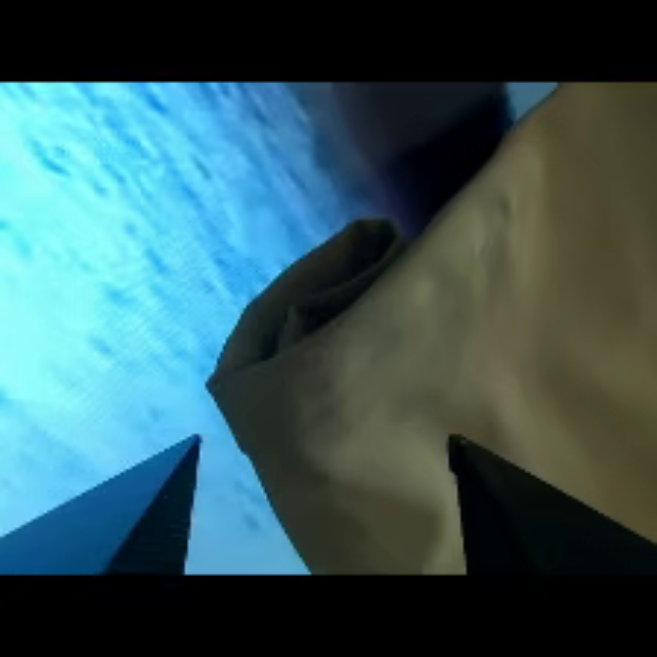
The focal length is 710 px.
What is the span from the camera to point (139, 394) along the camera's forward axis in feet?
0.573

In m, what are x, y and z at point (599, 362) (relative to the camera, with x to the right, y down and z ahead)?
(0.111, 0.008, 0.266)

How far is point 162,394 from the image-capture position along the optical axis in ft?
0.583

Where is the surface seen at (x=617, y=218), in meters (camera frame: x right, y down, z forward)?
(0.110, -0.043, 0.249)

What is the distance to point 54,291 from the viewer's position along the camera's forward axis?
15.8 centimetres

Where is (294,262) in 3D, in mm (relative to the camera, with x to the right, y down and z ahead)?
(-3, -21, 187)

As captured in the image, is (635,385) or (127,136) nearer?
(127,136)

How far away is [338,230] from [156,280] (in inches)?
2.07

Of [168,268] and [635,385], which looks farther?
[635,385]

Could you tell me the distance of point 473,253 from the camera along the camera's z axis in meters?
0.212

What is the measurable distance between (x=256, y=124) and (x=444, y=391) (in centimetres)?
10.1

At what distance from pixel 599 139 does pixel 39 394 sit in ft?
0.626

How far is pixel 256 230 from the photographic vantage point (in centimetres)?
18.0

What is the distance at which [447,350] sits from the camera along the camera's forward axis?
0.217m

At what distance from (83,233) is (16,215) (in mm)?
15

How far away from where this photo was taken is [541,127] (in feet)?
0.708

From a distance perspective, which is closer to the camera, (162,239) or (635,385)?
(162,239)

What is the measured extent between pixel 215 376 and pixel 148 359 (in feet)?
0.061

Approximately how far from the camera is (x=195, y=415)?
0.604 feet

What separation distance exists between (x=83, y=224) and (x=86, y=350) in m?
0.029

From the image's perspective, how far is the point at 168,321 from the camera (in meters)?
0.174
